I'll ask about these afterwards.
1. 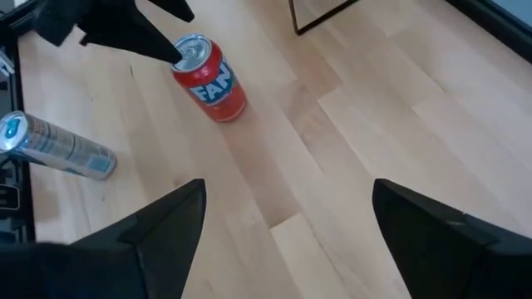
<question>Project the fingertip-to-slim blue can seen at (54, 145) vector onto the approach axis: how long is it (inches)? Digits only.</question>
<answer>8.4</answer>
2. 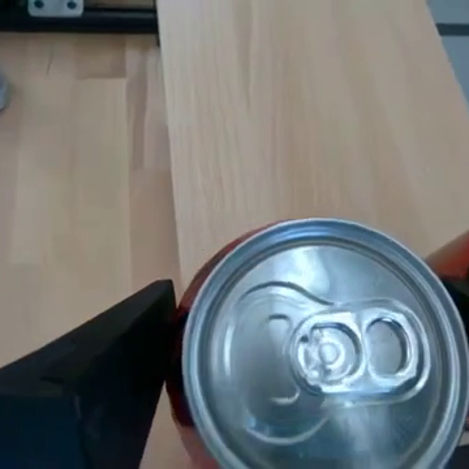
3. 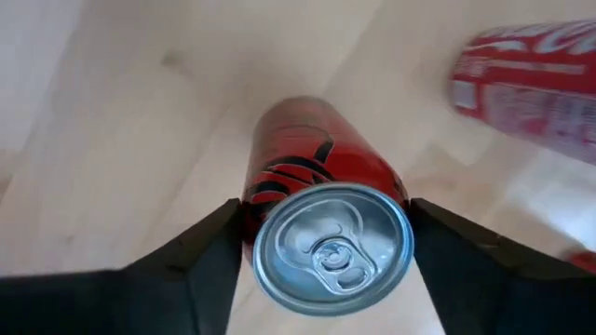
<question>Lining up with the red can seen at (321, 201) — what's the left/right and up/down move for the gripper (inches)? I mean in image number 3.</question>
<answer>0.1 to the left, then 0.5 up</answer>
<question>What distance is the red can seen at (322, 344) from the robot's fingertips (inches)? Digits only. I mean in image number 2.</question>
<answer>1.2</answer>
